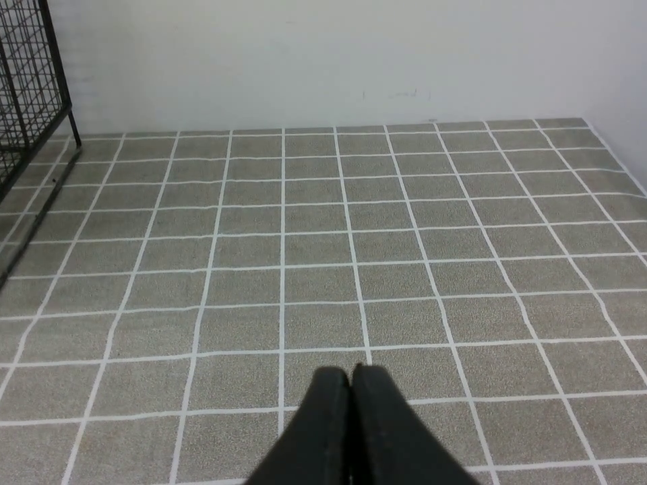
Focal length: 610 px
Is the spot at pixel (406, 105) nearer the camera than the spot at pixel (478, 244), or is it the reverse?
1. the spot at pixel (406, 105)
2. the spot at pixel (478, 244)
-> 2. the spot at pixel (478, 244)
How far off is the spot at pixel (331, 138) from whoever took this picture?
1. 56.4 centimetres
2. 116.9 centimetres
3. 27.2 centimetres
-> 1. 56.4 centimetres
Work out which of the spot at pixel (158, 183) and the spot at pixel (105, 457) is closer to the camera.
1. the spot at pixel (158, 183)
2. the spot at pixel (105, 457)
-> 2. the spot at pixel (105, 457)
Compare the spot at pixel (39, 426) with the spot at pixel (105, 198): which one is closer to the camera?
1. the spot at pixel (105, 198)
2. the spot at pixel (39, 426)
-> 2. the spot at pixel (39, 426)
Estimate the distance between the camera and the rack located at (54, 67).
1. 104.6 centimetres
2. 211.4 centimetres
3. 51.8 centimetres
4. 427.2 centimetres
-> 3. 51.8 centimetres
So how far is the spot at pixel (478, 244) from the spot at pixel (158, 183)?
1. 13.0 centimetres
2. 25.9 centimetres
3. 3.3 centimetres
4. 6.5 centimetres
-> 2. 25.9 centimetres
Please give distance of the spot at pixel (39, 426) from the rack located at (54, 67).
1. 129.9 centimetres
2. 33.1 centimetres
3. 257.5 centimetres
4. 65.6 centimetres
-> 2. 33.1 centimetres
